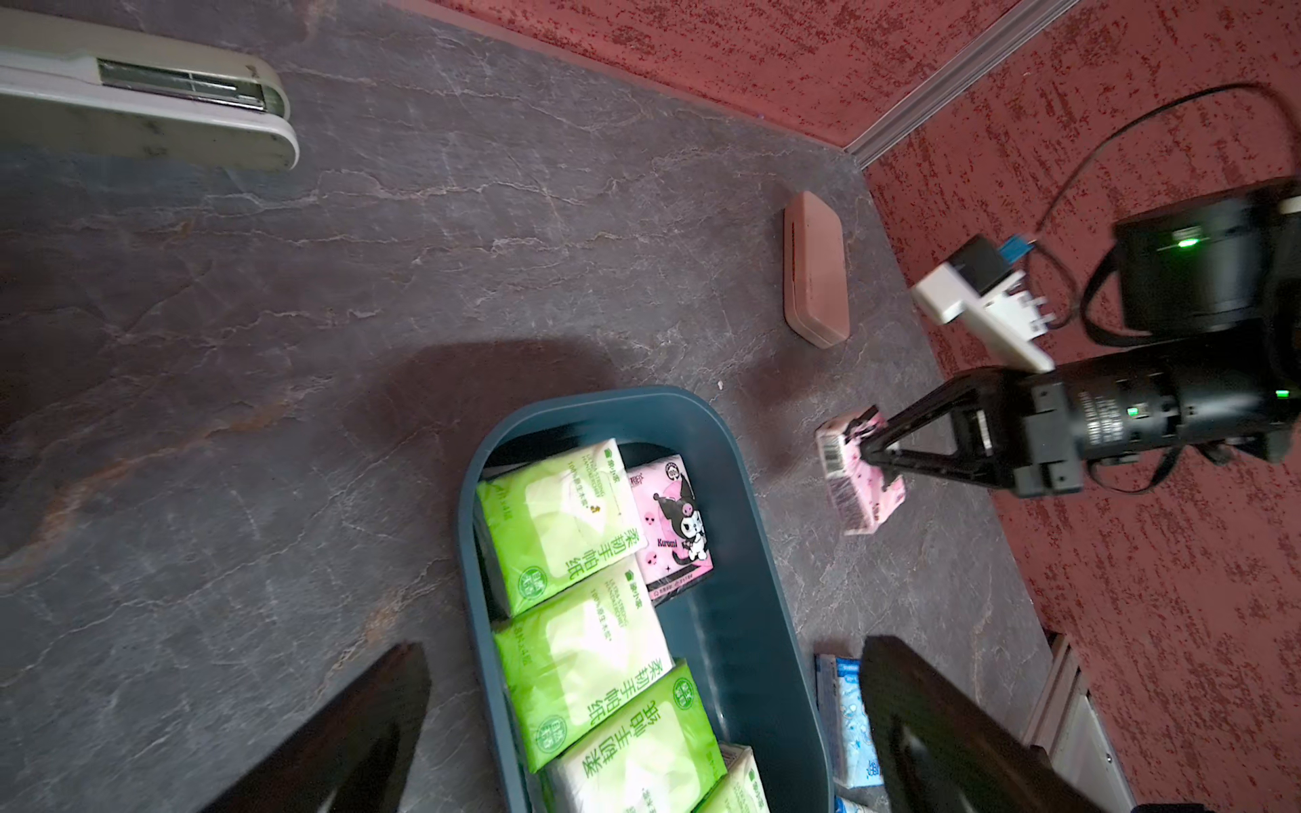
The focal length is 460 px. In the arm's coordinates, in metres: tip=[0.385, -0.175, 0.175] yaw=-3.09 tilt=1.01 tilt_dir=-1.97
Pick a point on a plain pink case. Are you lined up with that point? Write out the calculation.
Plain pink case: at (814, 269)
Going straight down, the gripper lands at: (495, 639)
Error right in the image ≈ 0.296 m
Error up in the image ≈ 0.307 m
Image right, in the arm's axes = (cos(yaw), sin(yaw)) = (cos(-3.09), sin(-3.09)) = (-0.999, -0.052)
Image up, in the arm's axes = (-sin(yaw), cos(yaw)) = (0.052, -0.999)
Move = error right × image right + error up × image up = 0.296 × (-0.999, -0.052) + 0.307 × (0.052, -0.999) = (-0.280, -0.322) m
Goal = tip + move = (0.385, -0.175) + (-0.280, -0.322) = (0.105, -0.497) m
Length of the move = √((-0.280)² + (-0.322)²) = 0.427 m
Lined up (within 0.02 m)? 0.427 ≥ 0.02, so no
